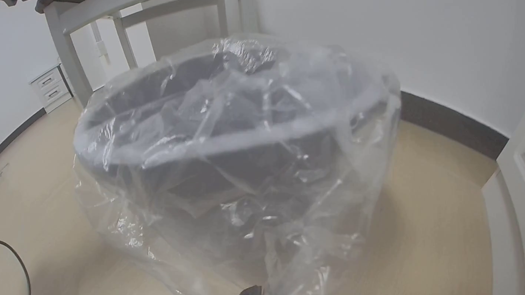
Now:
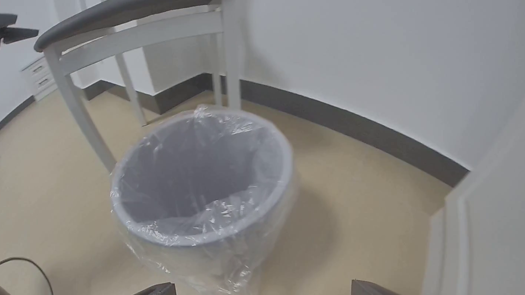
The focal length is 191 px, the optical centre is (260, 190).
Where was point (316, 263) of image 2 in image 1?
[372, 245]
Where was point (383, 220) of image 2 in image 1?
[436, 192]
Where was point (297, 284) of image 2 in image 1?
[351, 274]
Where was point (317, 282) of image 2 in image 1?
[377, 270]
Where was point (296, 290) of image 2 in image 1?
[352, 281]
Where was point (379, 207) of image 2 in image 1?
[427, 178]
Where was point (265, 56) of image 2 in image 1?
[279, 36]
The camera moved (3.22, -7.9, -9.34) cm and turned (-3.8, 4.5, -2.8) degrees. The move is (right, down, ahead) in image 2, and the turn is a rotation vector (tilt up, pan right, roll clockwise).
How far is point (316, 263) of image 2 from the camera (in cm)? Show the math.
Match in image 1: (372, 245)
Lens distortion: too large to triangulate
Estimated depth ≈ 38.2 cm
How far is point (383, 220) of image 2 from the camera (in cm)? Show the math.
Match in image 1: (436, 192)
Lens distortion: too large to triangulate
Estimated depth ≈ 44.1 cm
